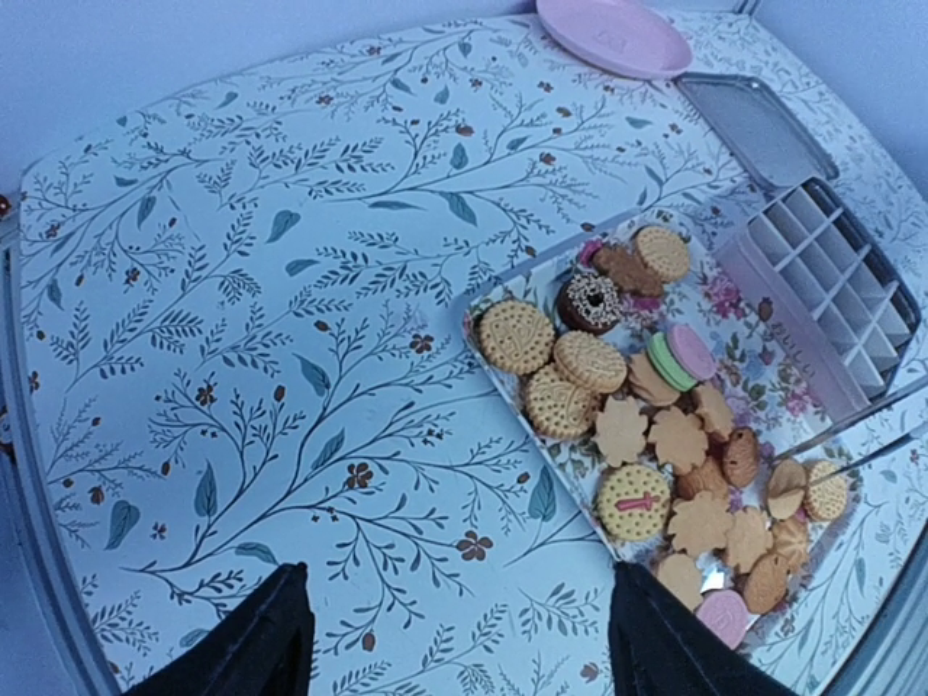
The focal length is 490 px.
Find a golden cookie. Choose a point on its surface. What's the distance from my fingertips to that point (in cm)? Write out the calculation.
Where the fingertips would meet: pixel (461, 591), depth ≈ 9.4 cm
Golden cookie: pixel (561, 409), depth ≈ 28.4 cm
Ahead = object depth - fingertip depth = 28.4 - 9.4 = 19.0 cm
Right of the fingertips ≈ 5.9 cm
Down from the fingertips ≈ -1.2 cm
Distance = sqrt(ahead^2 + right^2 + down^2) = sqrt(19.0^2 + 5.9^2 + (-1.2)^2) = 19.9 cm
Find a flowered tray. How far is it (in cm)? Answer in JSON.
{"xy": [761, 383], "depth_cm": 32.8}
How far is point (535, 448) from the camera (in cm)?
28.8
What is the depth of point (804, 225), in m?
0.370
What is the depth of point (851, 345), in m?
0.304
